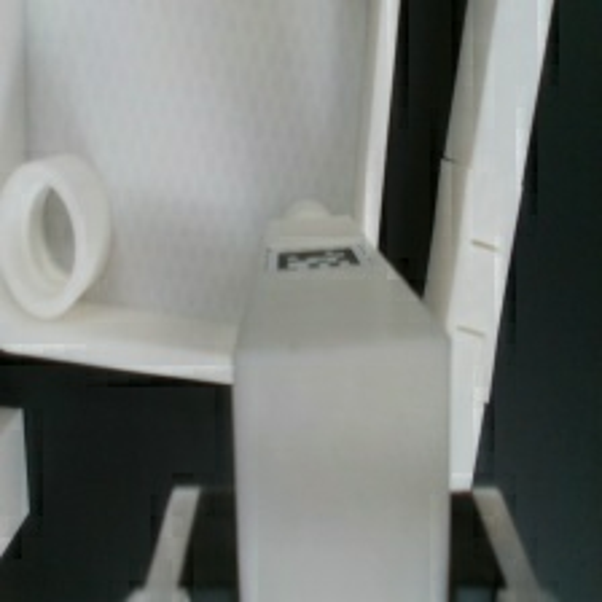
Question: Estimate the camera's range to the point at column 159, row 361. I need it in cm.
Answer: That's 16.1 cm.

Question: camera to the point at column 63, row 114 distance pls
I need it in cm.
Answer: It's 17.4 cm away.

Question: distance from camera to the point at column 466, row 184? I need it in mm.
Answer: Estimated at 157 mm.

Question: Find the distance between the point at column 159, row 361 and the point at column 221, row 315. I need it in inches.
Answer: The distance is about 1.3 in.

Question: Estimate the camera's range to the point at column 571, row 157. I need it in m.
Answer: Maybe 0.186 m.

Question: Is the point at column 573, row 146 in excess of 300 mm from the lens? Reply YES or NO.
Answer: NO

